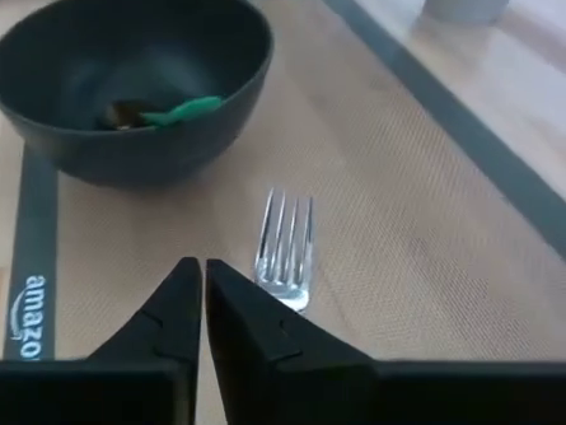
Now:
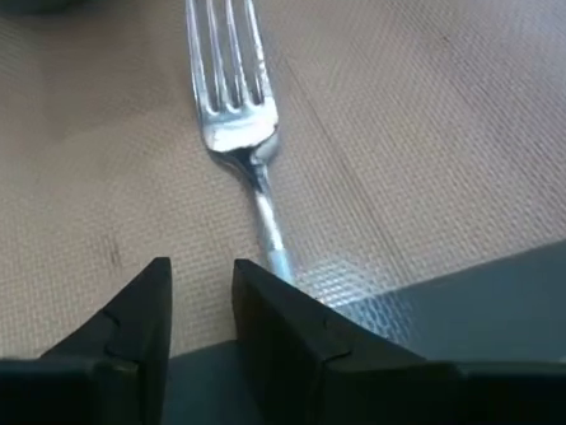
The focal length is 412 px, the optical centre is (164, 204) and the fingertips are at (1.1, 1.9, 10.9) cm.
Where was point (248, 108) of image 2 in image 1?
[289, 285]
